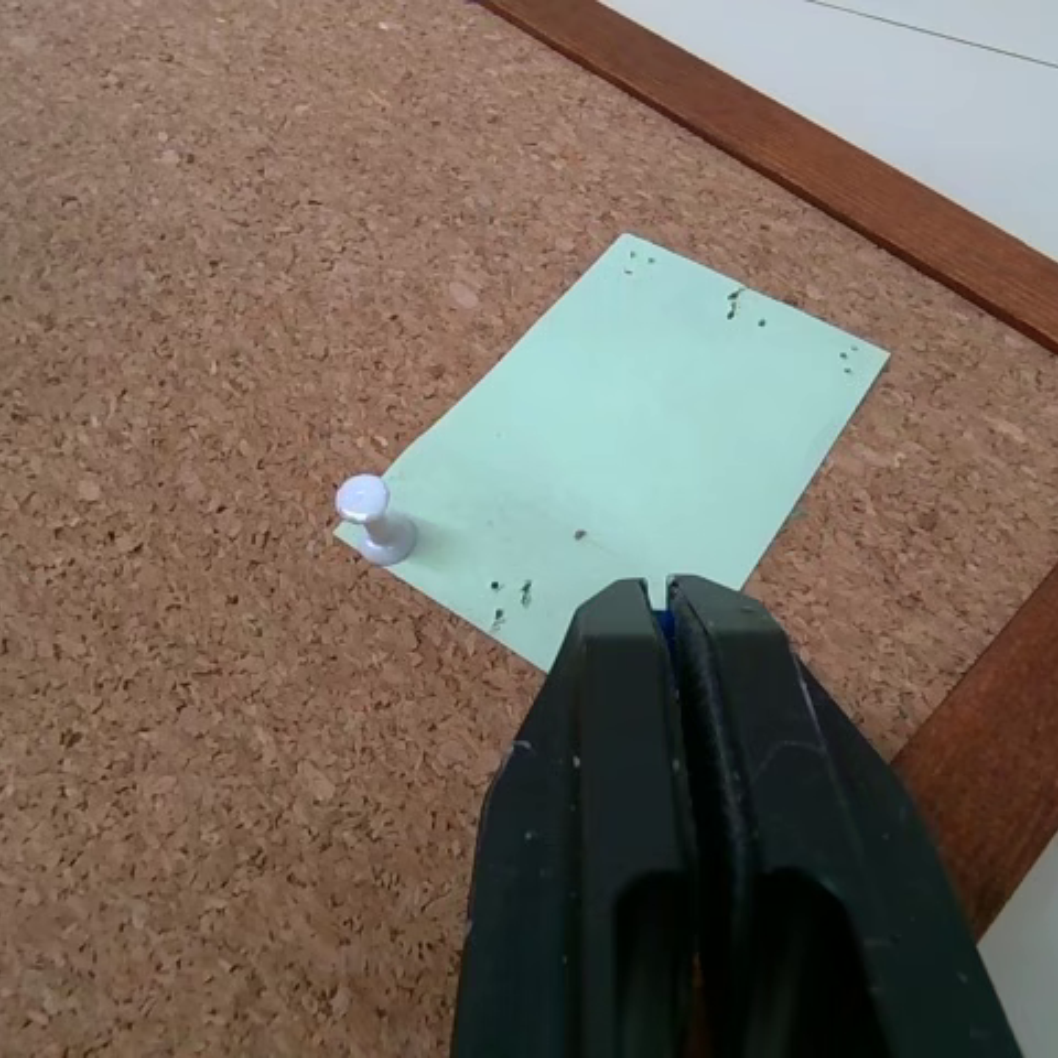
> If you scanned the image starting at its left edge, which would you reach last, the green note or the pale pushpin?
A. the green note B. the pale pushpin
A
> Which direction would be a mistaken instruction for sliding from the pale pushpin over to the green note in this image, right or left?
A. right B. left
B
